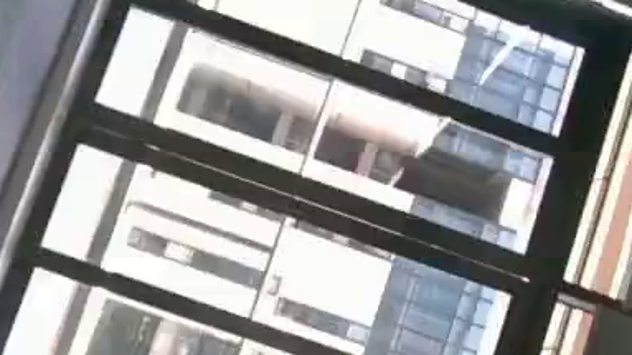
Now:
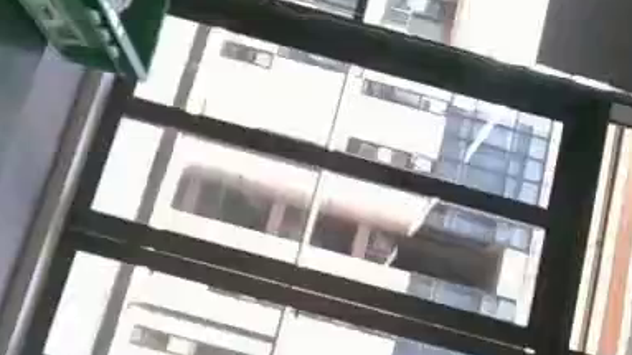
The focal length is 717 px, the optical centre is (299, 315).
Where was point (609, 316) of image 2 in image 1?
[607, 252]
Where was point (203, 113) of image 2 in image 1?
[216, 9]
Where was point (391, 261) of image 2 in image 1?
[396, 182]
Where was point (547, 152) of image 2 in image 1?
[564, 81]
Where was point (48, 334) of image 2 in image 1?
[47, 225]
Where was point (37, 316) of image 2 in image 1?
[36, 205]
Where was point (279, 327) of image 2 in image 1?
[278, 239]
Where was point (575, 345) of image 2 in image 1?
[570, 278]
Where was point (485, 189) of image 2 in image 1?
[499, 114]
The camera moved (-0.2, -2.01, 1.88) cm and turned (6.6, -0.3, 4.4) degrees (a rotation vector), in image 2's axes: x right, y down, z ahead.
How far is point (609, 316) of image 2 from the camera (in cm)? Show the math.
In image 1: (607, 252)
Lens distortion: small
With the camera's turn undone = (607, 252) rotated by (-6.6, 0.3, -4.4) degrees = (607, 311)
Parallax in y = 311 - 316 = -5 px, too small to triangulate
Depth ≈ 281.4 cm
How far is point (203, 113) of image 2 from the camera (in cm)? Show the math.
In image 1: (216, 9)
Lens distortion: small
With the camera's turn undone = (216, 9) rotated by (-6.6, 0.3, -4.4) degrees = (204, 109)
Parallax in y = 109 - 113 = -4 px, too small to triangulate
Depth ≈ 299.5 cm
